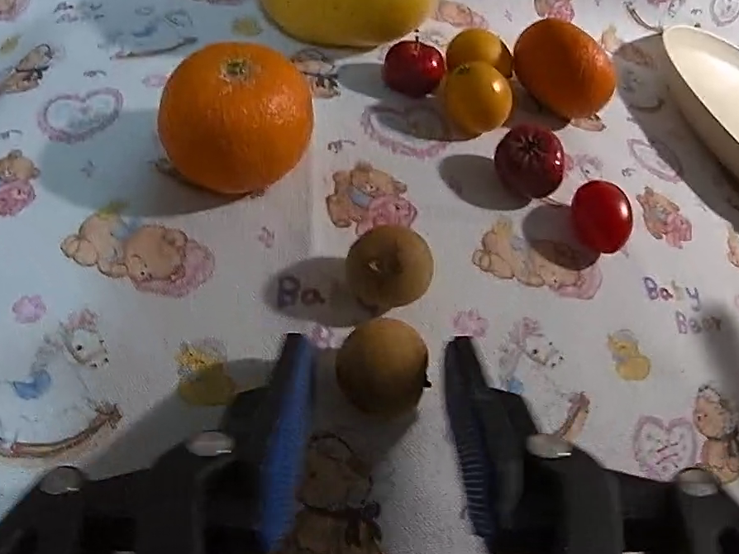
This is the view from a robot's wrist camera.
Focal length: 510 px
Scanning the photo bottom row first and moving up, which gets encountered earlier, the orange at pixel (234,107) or the small brown round fruit at pixel (381,358)?
The small brown round fruit

Would making a life-size cutout of the orange at pixel (234,107) as large as the small brown round fruit at pixel (381,358) really is require scaling it up?
No

To push the orange at pixel (234,107) aside, should the gripper travel along the right or left part of the frame?
Left

If one sentence says the orange at pixel (234,107) is not left of centre and another says the orange at pixel (234,107) is not right of centre, which sentence is wrong, the first or the second?
The first

Would making a life-size cutout of the small brown round fruit at pixel (381,358) as large as the orange at pixel (234,107) really is require scaling it down?
No

If rows were numbered upward starting from the bottom edge, which of the small brown round fruit at pixel (381,358) or the orange at pixel (234,107) would be in a lower-numbered row?
The small brown round fruit

